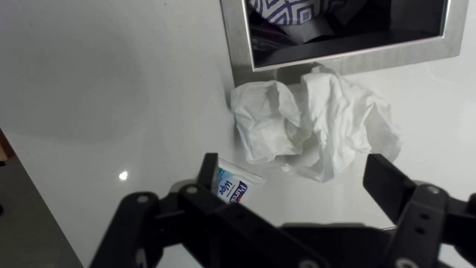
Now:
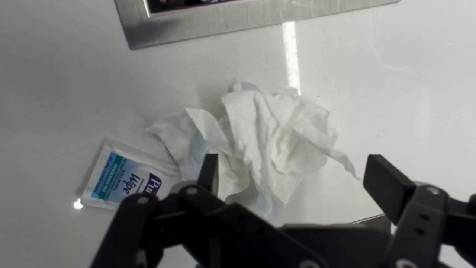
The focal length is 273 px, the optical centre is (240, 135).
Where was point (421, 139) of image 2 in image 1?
[467, 162]
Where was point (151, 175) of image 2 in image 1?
[240, 182]
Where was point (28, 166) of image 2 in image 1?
[155, 173]
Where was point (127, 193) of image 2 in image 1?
[222, 195]
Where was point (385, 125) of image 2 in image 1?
[435, 149]
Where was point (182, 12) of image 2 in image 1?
[277, 64]
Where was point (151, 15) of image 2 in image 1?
[255, 69]
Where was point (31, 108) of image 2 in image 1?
[162, 133]
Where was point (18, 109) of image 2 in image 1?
[154, 133]
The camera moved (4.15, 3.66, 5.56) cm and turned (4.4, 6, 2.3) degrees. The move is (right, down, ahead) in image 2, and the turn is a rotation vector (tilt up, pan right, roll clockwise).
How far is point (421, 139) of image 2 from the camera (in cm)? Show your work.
Match in image 1: (467, 162)
Lens distortion: small
With the camera's turn undone = (467, 162) rotated by (-4.4, -6, -2.3) degrees = (425, 172)
Shift in y = 172 − 139 = 33 px
Pixels from centre = 172 − 135 = 37 px
Depth = (focal length × move down − pixels from centre × move ahead) / shift = (273 × 3.66 − 37 × 5.56) / 33 = (999.18 − 205.72) / 33 = 793.46 / 33 = 24.0 cm
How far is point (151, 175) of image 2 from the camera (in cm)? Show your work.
Match in image 1: (240, 182)
Lens distortion: small
With the camera's turn undone = (240, 182) rotated by (-4.4, -6, -2.3) degrees = (213, 205)
Shift in x = 213 − 151 = 62 px
Pixels from centre = 213 − 240 = -27 px
Depth = (focal length × move right − pixels from centre × move ahead) / shift = (273 × 4.15 − (-27) × 5.56) / 62 = (1132.95 − (-150.12)) / 62 = 1283.07 / 62 = 20.7 cm
